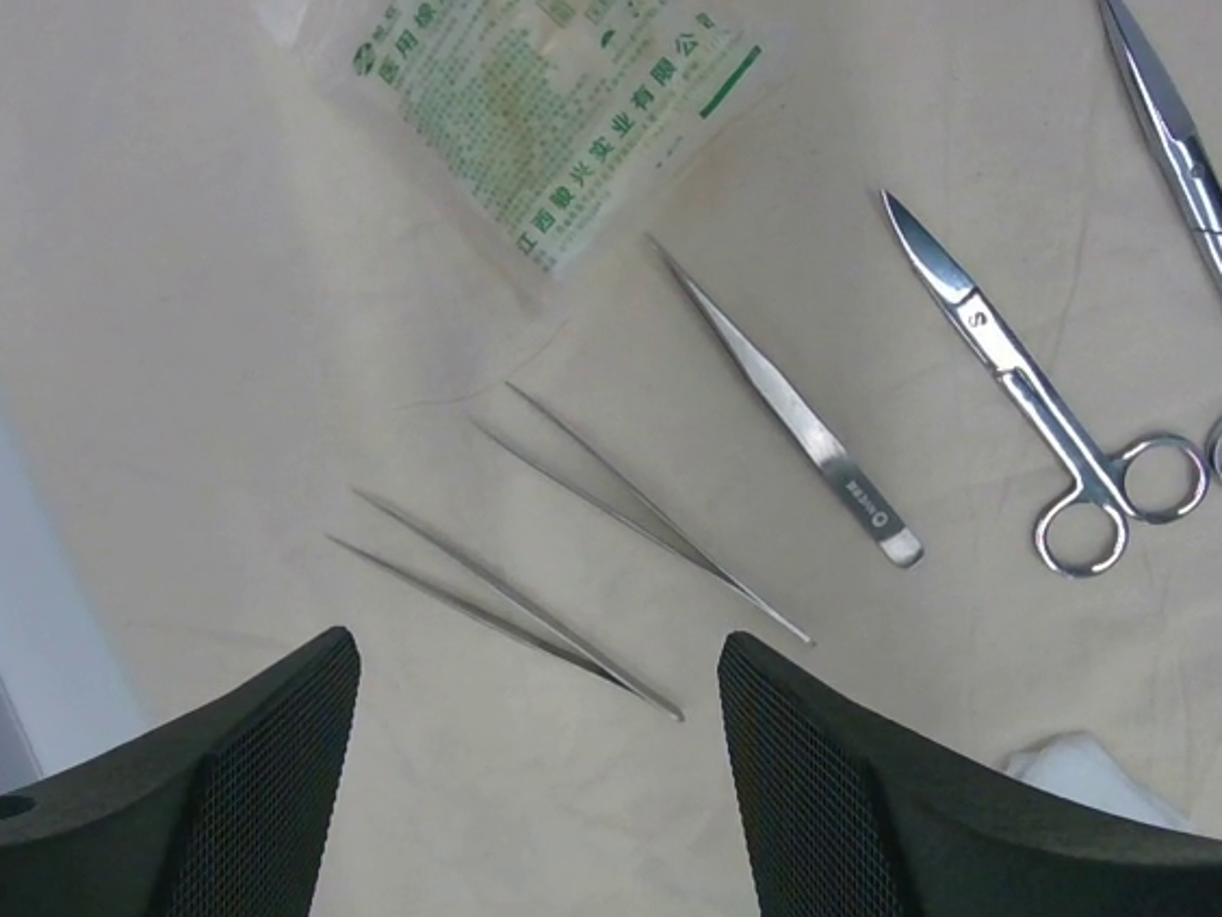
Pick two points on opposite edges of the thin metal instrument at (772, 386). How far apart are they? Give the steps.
Actual size ≈ 12.8 cm
Opposite edges: (656, 241), (913, 562)
Size in the image = √((913 - 656)² + (562 - 241)²) = 411 px
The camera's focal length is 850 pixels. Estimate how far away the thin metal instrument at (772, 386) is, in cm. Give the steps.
Depth = focal length × actual size / size in the image = 850 × 12.8 / 411 = 26.5 cm
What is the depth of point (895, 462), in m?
0.258
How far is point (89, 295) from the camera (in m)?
0.267
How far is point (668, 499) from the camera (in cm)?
26.8
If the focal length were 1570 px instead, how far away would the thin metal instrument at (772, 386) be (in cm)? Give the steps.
Depth = focal length × actual size / size in the image = 1570 × 12.8 / 411 = 48.9 cm
